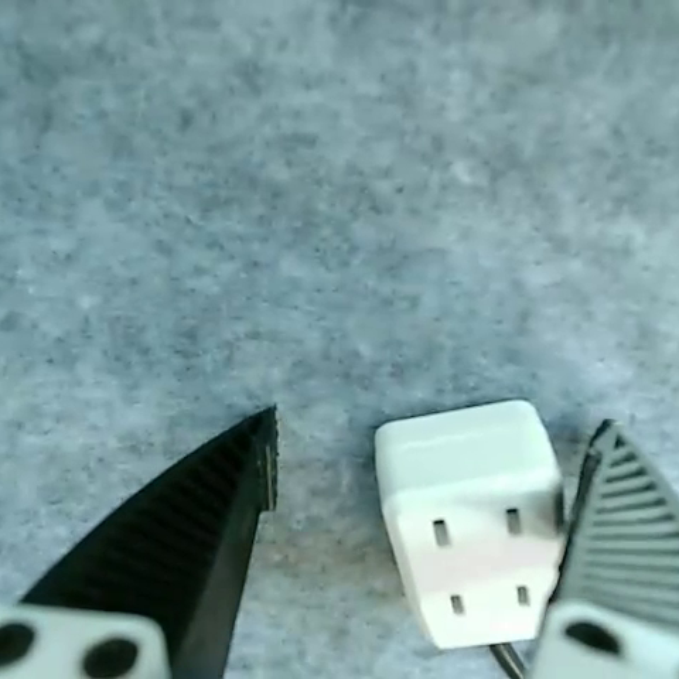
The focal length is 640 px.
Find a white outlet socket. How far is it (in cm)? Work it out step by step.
Position in the image: (471, 517)
Endpoints: (390, 542), (563, 511)
Span in pixels = sqrt((563 - 390)^2 + (542 - 511)^2) = 176 px
Physical span: about 2.9 cm
Depth = focal length * physical span / span in pixels = 640 * 2.9 / 176 = 10.5 cm
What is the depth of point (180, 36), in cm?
8.8
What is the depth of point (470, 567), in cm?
11.1
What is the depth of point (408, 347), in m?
0.112
